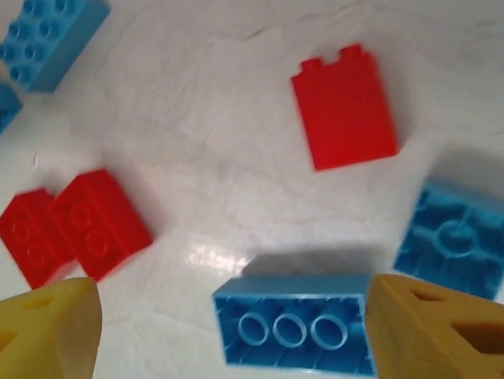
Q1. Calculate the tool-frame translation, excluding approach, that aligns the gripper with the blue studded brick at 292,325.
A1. 0.025m to the right, 0.075m down

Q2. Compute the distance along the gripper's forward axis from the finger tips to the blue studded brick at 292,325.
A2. ~0.058m

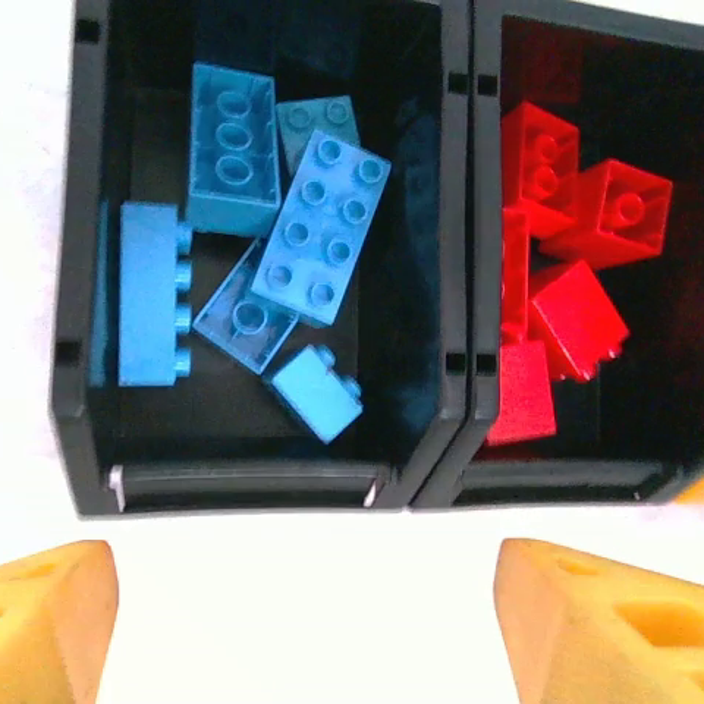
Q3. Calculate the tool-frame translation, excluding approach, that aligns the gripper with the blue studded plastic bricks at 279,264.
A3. 0.007m to the left, 0.013m up

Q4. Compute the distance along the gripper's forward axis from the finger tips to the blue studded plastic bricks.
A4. ~0.122m

